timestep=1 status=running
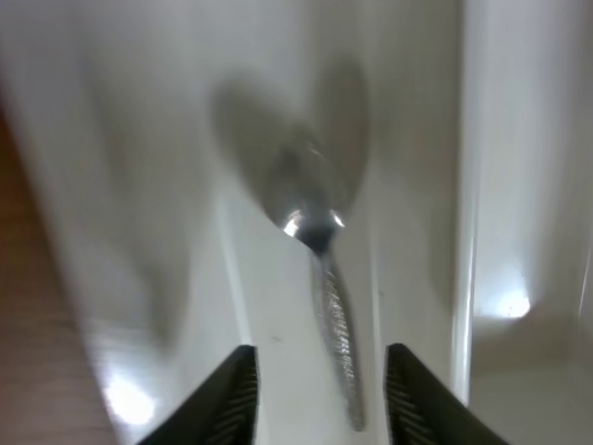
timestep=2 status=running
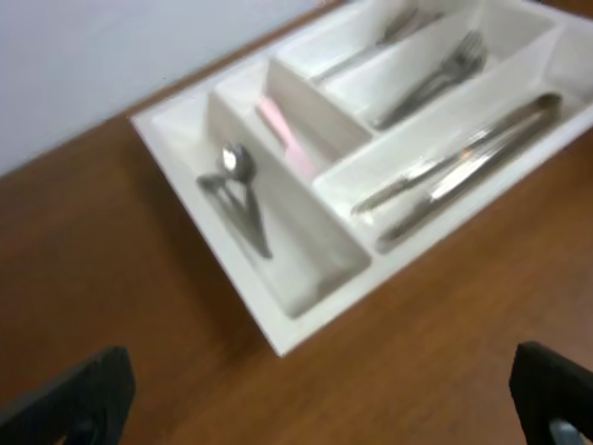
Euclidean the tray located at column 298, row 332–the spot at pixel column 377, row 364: 71 millimeters
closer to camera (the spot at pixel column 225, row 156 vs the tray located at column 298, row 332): The tray located at column 298, row 332
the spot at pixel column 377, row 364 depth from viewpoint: 288 millimeters
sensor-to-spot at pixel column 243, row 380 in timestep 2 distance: 305 millimeters
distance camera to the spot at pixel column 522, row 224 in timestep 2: 325 millimeters
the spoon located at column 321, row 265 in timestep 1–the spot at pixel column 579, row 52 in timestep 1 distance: 111 millimeters
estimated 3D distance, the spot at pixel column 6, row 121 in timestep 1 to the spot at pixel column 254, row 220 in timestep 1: 83 millimeters
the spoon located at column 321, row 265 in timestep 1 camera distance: 148 millimeters
